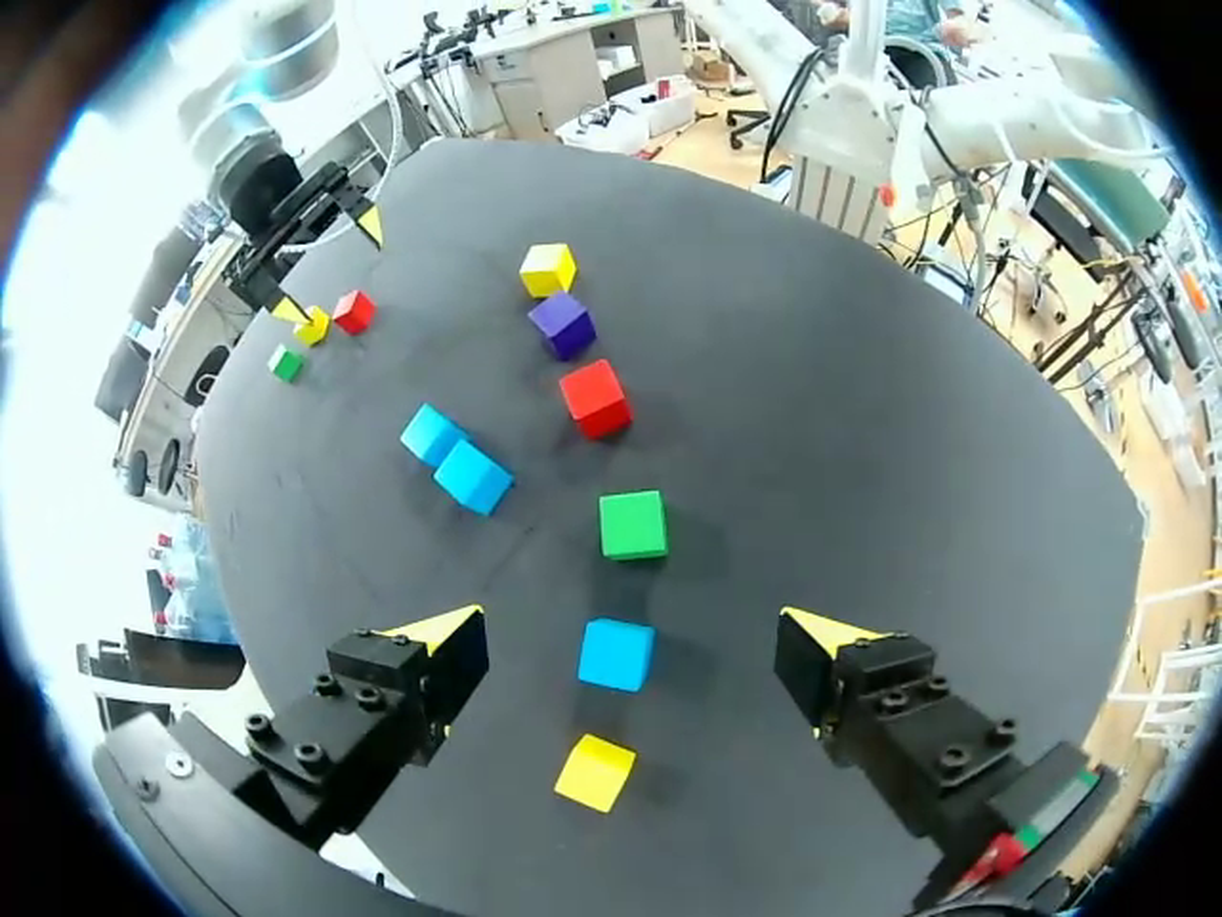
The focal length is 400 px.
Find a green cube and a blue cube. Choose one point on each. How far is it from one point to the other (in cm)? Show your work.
Green cube: at (631, 526), depth ≈ 19.5 cm
Blue cube: at (615, 656), depth ≈ 17.5 cm
Offset across the image ≈ 6.1 cm
Depth offset = 19.5 - 17.5 = 2.0 cm
Total distance = √(offset across the image² + depth offset²) = √(6.1² + 2.0²) = 6.4 cm
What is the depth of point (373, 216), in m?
0.240
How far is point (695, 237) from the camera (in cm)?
28.9
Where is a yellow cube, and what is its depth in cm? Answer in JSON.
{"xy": [594, 774], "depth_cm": 15.5}
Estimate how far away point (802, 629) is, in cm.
8.6
